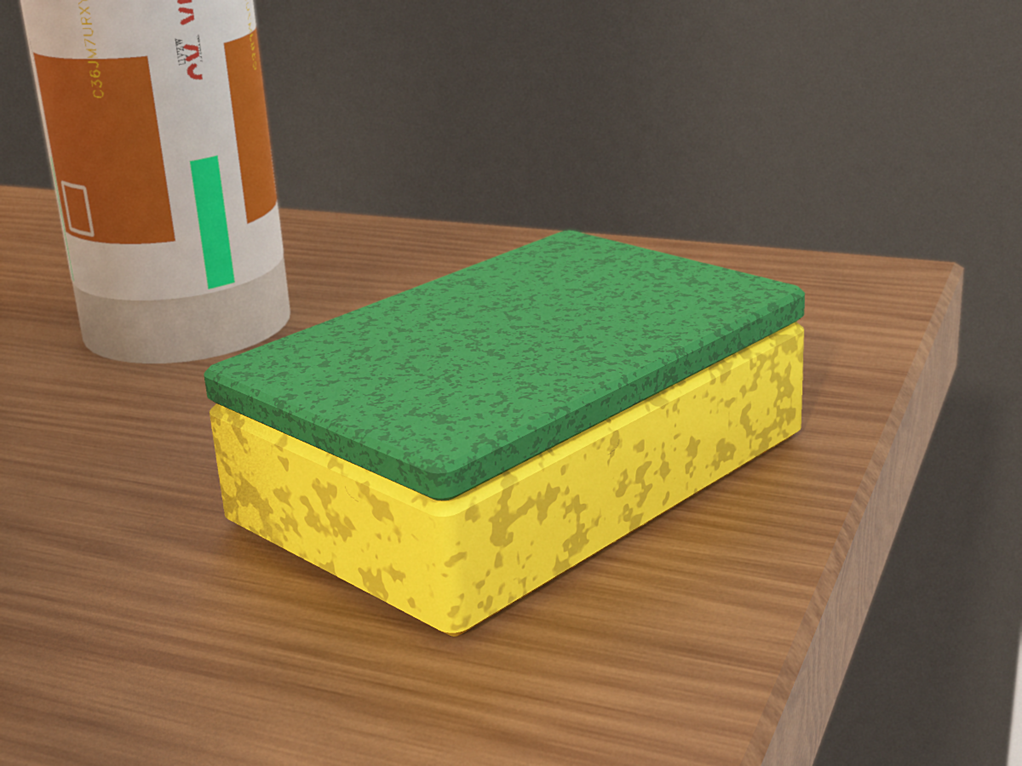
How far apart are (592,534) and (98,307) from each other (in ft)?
0.472

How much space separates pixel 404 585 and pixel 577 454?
0.033 metres

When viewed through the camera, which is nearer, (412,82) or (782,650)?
(782,650)

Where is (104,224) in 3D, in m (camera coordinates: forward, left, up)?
(0.318, 0.087, 0.034)

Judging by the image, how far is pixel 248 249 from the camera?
32.9cm

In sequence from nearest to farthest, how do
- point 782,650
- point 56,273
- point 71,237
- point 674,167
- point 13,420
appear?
point 782,650
point 13,420
point 71,237
point 56,273
point 674,167

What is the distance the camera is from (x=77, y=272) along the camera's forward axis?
1.083 feet

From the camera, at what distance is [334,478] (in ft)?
0.753

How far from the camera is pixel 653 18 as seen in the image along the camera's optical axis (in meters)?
0.629

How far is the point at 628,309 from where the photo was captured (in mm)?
263

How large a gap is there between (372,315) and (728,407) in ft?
0.214

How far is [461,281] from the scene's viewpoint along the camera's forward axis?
0.281m

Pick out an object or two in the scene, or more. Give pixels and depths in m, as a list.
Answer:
- sponge (505, 419): 0.224 m

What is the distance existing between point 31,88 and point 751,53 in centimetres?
38.3

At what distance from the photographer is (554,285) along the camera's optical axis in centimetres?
27.6

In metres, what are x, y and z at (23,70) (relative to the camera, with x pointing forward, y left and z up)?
(0.771, 0.253, 0.162)

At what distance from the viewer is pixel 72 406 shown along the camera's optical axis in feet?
1.019

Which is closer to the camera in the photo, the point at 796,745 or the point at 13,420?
the point at 796,745
